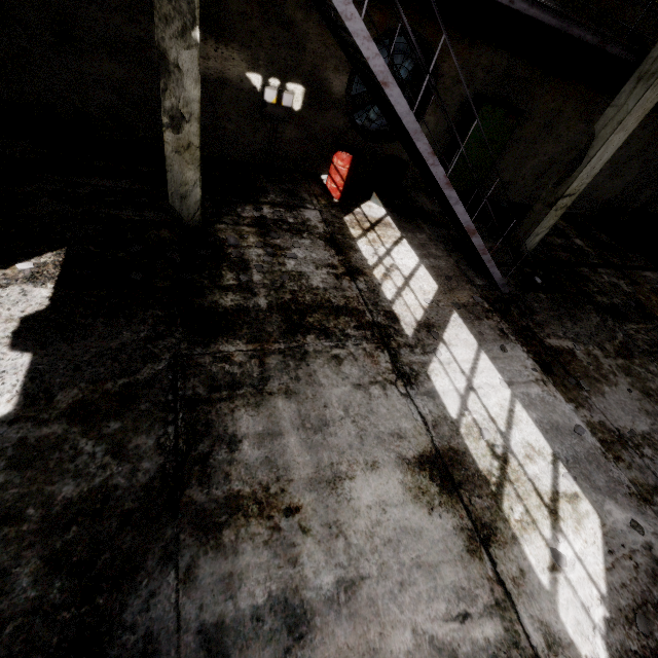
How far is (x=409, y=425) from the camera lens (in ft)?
13.5

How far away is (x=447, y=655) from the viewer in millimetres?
2705

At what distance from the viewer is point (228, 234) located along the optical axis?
5.72 metres

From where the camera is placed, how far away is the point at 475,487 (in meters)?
3.77

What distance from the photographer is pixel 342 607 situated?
2.73 meters

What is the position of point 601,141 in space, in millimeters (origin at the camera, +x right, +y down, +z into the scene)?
(5490, -3774, 6617)

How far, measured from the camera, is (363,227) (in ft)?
23.6

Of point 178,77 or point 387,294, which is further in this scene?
point 387,294

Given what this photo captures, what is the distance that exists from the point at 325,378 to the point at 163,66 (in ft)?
14.3

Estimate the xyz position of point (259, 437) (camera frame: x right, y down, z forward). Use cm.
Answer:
(-74, 115, 350)

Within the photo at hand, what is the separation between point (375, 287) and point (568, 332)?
408cm

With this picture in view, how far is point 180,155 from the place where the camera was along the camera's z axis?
4672 millimetres

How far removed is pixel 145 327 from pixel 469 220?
15.9 ft

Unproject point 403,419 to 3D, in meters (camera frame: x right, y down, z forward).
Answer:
(0.94, 1.14, 4.13)

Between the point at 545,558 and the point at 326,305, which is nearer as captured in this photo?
the point at 545,558

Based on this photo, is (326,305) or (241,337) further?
(326,305)

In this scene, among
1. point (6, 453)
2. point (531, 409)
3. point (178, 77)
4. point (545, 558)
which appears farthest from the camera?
point (531, 409)

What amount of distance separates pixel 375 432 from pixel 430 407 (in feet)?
3.06

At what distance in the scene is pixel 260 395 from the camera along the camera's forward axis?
12.6ft

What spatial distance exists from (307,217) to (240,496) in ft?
17.8

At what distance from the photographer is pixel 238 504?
3.03 meters

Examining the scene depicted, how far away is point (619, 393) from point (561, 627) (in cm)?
422

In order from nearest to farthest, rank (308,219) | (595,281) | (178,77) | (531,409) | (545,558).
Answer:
1. (545,558)
2. (178,77)
3. (531,409)
4. (308,219)
5. (595,281)
